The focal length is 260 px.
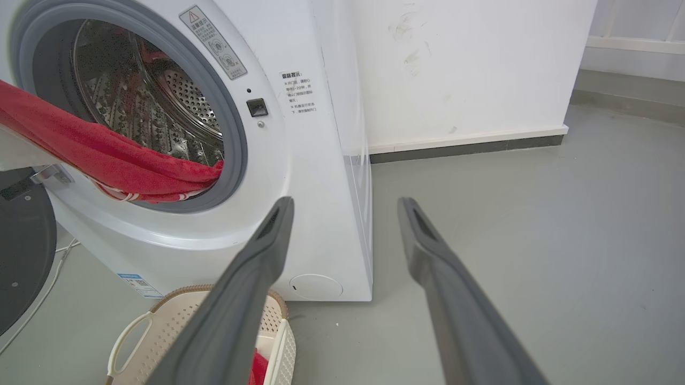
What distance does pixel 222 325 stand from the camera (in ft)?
0.197

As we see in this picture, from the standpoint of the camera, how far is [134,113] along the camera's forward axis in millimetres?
610

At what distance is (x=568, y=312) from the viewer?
505mm

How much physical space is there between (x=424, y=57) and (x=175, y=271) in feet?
2.891

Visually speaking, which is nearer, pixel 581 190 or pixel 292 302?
pixel 292 302

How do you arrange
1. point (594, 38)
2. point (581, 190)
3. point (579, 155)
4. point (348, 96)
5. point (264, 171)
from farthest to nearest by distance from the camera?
point (594, 38) → point (579, 155) → point (581, 190) → point (348, 96) → point (264, 171)

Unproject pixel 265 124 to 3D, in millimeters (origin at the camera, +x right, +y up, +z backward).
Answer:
(-100, 85, -348)

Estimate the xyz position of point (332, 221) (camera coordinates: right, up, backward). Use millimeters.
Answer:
(-14, -52, -427)

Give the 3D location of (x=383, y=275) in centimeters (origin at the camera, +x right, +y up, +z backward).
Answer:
(10.6, -21.8, -65.8)

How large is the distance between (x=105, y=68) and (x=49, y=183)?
9.79 inches

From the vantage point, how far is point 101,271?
841 millimetres

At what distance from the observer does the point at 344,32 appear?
0.490 meters

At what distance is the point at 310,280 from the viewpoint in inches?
21.49

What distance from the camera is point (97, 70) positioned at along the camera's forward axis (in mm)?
483

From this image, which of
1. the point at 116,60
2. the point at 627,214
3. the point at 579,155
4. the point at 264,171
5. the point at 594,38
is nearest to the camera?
the point at 264,171

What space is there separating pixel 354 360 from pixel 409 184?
0.581 metres

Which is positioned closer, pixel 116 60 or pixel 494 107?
pixel 116 60

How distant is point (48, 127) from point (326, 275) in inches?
17.89

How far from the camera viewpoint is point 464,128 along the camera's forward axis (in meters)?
0.921

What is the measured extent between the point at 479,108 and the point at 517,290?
58.6 cm

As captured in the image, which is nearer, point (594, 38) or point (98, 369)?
point (98, 369)

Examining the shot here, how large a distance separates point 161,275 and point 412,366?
57.5cm

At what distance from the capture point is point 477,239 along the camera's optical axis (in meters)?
0.687
